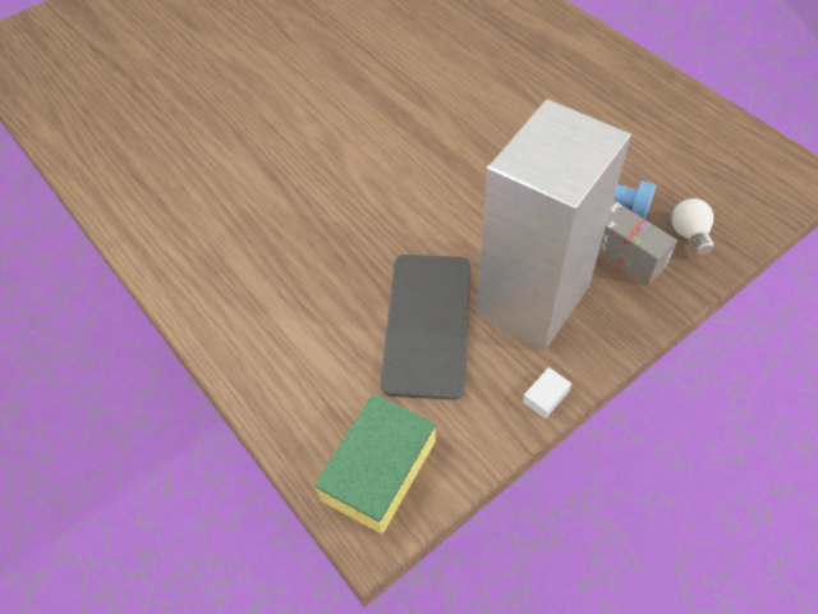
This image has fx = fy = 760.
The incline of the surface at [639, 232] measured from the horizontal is 0°.
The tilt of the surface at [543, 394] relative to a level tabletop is 0°.
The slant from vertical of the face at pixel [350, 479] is 90°.
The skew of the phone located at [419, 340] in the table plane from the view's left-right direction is 85°.
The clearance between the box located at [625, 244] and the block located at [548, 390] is 14.1 cm.
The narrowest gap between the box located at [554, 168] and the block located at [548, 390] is 2.3 cm.
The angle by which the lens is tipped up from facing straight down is 34°.
